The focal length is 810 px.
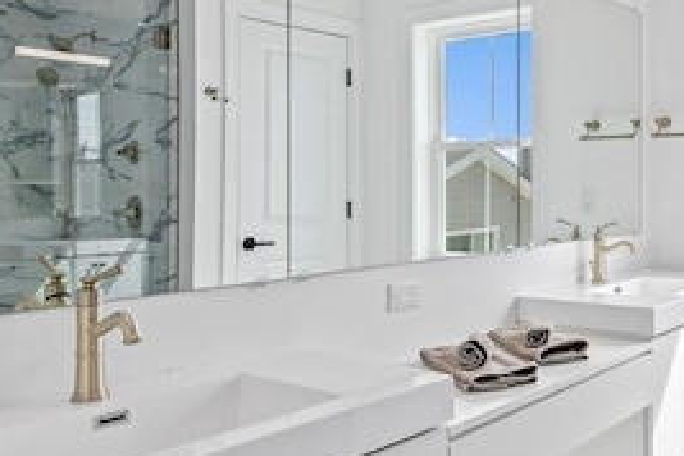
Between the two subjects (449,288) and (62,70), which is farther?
(449,288)

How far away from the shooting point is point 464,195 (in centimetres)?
250

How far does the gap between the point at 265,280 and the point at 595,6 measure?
1.84m

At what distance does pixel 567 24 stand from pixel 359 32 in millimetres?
1070

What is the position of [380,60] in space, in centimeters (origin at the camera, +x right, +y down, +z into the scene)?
(11, -46, 222)

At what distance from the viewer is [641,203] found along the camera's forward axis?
3.33 m

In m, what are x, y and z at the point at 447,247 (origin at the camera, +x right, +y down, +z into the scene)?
(0.32, 0.06, 2.44)

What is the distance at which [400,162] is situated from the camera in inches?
89.7

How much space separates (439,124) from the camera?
7.89 ft

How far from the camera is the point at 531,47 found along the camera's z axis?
107 inches

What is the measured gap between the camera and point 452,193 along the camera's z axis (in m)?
2.45

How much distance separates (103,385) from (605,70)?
7.43 feet

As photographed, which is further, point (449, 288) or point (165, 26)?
point (449, 288)

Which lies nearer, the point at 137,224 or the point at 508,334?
the point at 137,224

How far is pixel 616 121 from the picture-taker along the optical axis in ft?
10.3

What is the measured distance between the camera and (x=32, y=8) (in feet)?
5.15

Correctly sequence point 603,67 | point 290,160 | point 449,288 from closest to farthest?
point 290,160 → point 449,288 → point 603,67

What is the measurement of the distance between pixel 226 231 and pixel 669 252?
2258 mm

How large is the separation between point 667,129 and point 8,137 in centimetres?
267

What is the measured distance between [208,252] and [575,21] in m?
1.75

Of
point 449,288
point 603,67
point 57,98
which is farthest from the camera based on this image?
point 603,67

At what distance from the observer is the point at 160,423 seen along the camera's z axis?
5.31ft

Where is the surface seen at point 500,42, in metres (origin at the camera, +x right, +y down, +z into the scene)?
(0.53, -0.62, 2.62)
